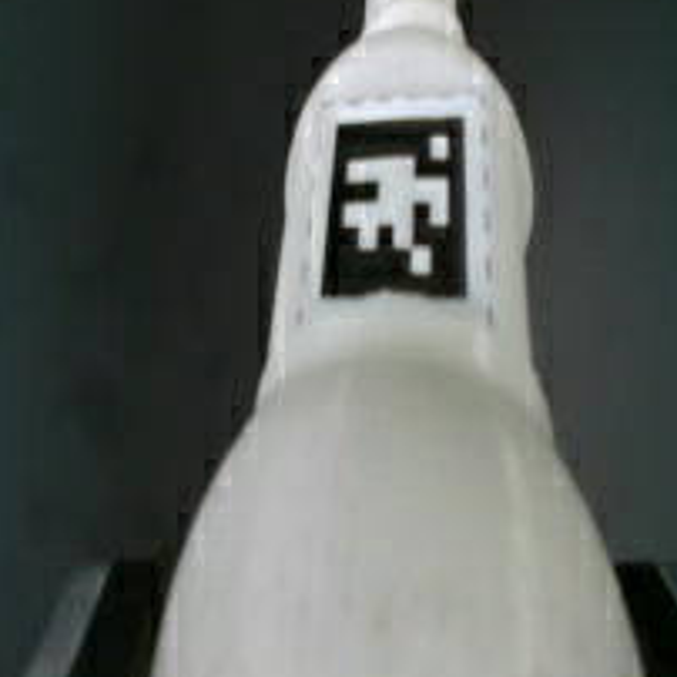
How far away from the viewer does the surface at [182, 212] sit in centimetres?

20.5 centimetres

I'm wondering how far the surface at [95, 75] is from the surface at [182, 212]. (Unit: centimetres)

4.2 centimetres

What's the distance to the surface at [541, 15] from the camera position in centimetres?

22.8 centimetres

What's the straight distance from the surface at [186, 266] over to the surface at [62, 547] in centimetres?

7.5 centimetres

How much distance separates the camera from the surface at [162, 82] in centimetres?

20.3 centimetres

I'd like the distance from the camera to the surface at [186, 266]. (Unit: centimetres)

20.6 centimetres

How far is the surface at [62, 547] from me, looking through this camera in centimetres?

20.3 centimetres

